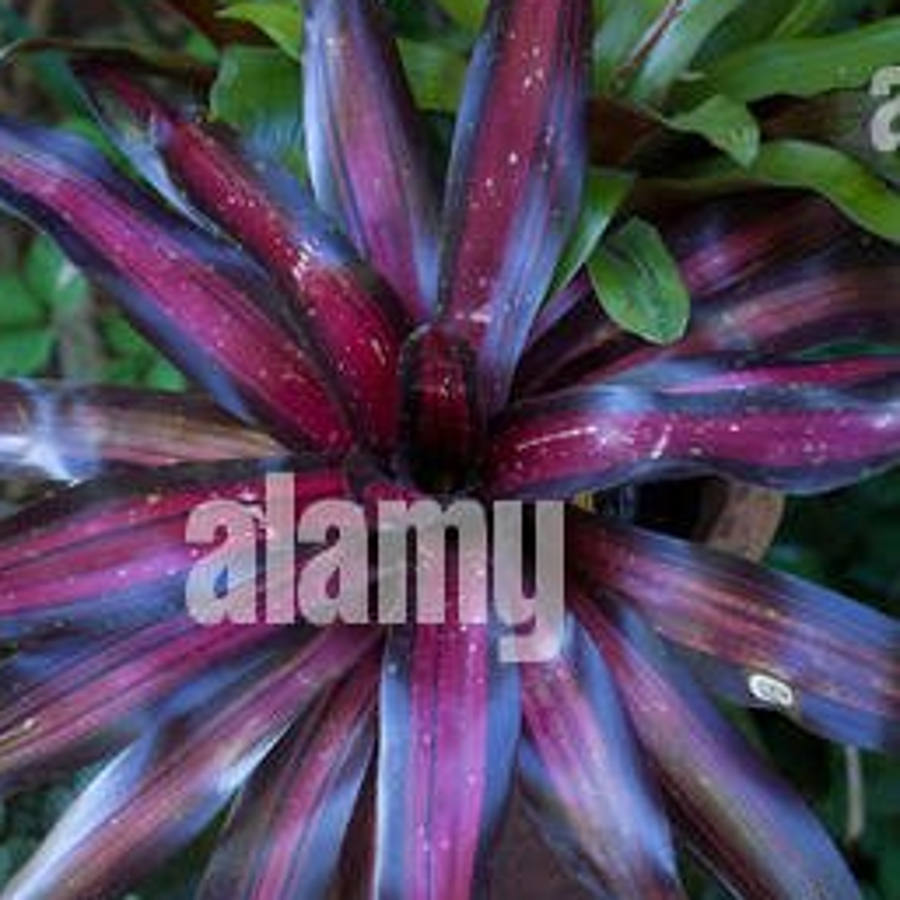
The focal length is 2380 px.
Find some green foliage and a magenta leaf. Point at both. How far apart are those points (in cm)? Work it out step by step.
Green foliage: at (639, 281), depth ≈ 98.9 cm
Magenta leaf: at (523, 120), depth ≈ 97.9 cm
Offset across the image ≈ 8.1 cm
Depth offset = 98.9 − 97.9 = 1.0 cm
Straight-line distance = √(offset across the image² + depth offset²) = √(8.1² + 1.0²) = 8.2 cm
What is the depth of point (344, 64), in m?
1.002
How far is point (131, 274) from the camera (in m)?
0.992
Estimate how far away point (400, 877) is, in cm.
90.3
